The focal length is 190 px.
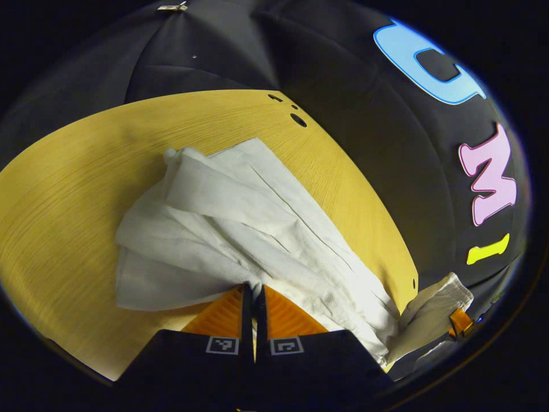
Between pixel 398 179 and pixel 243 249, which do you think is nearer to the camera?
pixel 243 249

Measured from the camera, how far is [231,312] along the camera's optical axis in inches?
3.45

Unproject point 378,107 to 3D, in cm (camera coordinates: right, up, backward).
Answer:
(28.3, 28.9, -35.8)

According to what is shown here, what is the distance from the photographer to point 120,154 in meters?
0.117

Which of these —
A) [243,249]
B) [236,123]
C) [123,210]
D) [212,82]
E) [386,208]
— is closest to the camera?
[123,210]

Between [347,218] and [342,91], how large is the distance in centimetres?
37.8

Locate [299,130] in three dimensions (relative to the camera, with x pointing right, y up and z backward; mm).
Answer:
(59, 190, -373)

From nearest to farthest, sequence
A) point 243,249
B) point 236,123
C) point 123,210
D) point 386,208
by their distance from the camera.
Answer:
point 123,210 → point 243,249 → point 236,123 → point 386,208

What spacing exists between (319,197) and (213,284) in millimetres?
217

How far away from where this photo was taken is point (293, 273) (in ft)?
0.537

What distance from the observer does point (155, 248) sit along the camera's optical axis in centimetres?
10.6

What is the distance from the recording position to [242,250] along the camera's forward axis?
148 millimetres

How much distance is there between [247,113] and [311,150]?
0.508 ft

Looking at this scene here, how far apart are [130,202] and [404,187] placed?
2.179 ft

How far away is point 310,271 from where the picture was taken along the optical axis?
0.591ft

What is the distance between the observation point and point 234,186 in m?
0.161

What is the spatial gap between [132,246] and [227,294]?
7.8 centimetres

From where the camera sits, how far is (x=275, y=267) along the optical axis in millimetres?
156

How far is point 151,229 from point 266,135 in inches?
9.18

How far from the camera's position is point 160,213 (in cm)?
11.7

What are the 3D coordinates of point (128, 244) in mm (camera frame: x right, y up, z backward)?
(-101, -31, -96)

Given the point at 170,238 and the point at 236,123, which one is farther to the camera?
the point at 236,123

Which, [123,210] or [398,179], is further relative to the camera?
[398,179]
